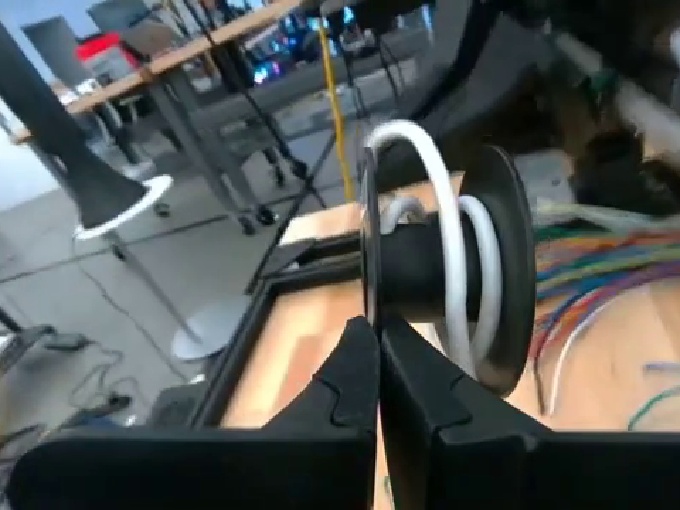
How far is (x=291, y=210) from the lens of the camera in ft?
8.564

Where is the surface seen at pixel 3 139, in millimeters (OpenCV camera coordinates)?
(-3649, -1253, 4904)

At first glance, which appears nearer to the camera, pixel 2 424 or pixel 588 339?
pixel 588 339

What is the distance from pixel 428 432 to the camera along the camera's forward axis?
6.4cm

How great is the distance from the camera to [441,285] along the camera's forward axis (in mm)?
126

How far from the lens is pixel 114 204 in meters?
1.564

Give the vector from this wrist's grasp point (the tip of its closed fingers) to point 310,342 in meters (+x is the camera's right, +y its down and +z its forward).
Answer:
(-0.038, 0.066, 0.343)

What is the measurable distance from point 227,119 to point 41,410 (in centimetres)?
158.0

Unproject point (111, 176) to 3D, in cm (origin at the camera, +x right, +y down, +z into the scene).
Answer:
(-79.4, -27.3, 158.0)

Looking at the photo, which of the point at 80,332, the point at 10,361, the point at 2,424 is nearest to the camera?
the point at 2,424

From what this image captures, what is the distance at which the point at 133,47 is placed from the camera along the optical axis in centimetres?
239.5

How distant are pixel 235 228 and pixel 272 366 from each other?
2.398 meters

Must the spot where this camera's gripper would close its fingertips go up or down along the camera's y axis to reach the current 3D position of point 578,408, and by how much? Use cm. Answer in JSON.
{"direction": "down", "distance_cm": 7.8}

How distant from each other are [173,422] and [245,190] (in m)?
1.947

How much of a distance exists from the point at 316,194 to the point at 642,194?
7.628 ft

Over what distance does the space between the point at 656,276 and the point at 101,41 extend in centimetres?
290.4

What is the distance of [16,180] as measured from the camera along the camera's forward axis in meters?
5.099

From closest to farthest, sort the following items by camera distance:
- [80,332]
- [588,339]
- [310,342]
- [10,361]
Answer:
[588,339] → [310,342] → [10,361] → [80,332]

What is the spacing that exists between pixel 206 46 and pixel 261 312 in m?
1.877

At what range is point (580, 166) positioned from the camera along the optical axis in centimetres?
40.9

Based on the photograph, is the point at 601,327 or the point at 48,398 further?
the point at 48,398

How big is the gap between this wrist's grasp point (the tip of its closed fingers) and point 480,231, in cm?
4.2

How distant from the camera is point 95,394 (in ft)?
6.336

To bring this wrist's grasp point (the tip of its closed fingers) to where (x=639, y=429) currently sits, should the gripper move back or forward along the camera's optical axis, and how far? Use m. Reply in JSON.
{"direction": "forward", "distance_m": 0.159}

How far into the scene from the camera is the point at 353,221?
2.019 feet

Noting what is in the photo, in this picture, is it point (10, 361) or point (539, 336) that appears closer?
point (539, 336)

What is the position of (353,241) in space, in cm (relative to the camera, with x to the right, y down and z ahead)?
(1.6, -1.6, 54.3)
